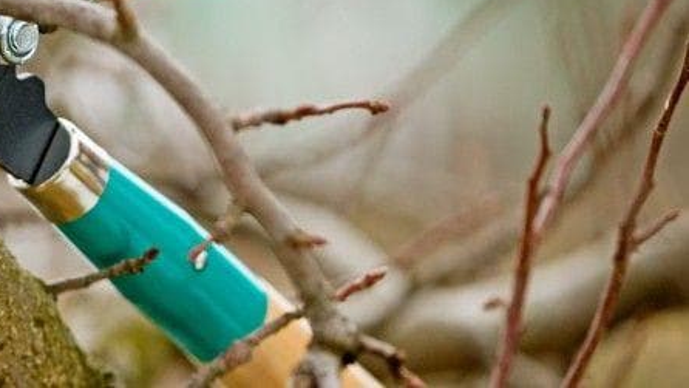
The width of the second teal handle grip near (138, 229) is 5 cm.
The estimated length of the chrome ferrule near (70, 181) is 4 cm.
